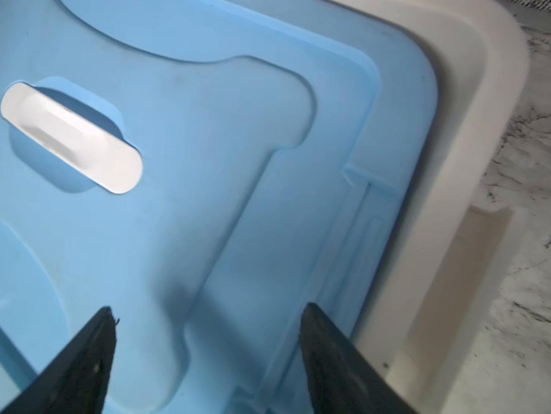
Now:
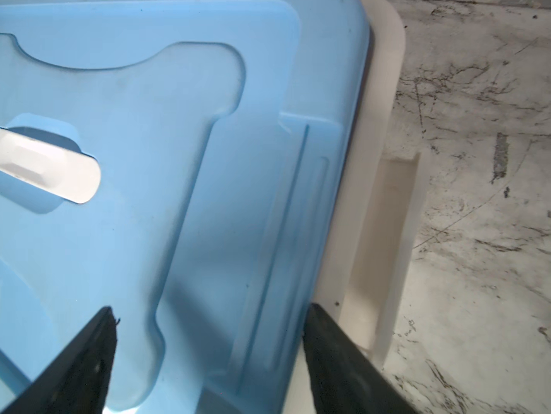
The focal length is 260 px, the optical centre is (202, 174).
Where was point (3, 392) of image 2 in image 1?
[3, 386]
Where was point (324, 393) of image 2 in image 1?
on the gripper
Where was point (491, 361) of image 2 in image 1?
out of view
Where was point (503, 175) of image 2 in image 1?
out of view
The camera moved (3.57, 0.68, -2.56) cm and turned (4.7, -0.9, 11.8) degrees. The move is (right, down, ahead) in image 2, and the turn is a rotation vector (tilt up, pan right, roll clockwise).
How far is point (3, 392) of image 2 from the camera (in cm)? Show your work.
Match in image 1: (3, 386)
Lens distortion: small, but non-square pixels can throw off triangulation
Depth by eye ≈ 12.8 cm
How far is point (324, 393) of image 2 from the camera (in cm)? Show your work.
Match in image 1: it moves with the camera, so can't triangulate
Depth by eye ≈ 7.9 cm
